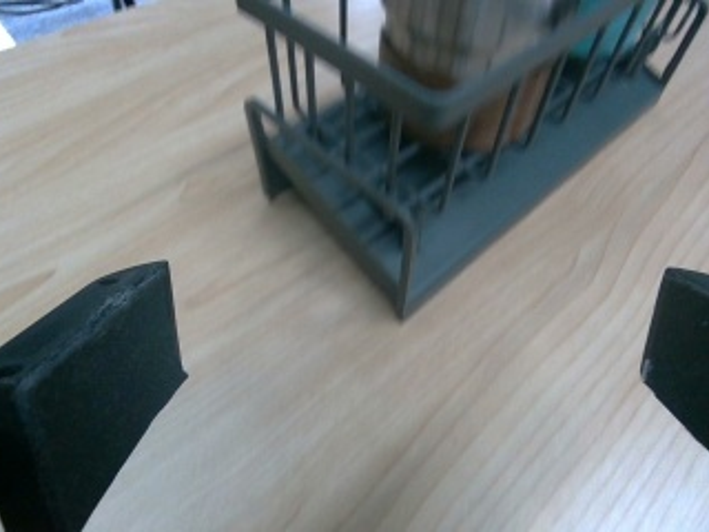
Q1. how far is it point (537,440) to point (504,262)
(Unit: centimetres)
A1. Close to 8.0 centimetres.

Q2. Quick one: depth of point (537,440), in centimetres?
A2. About 17.2 centimetres from the camera.

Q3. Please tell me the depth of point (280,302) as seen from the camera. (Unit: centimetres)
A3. Approximately 20.5 centimetres.

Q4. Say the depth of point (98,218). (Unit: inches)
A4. Depth: 9.1 inches.

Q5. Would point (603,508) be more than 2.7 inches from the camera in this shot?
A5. Yes.

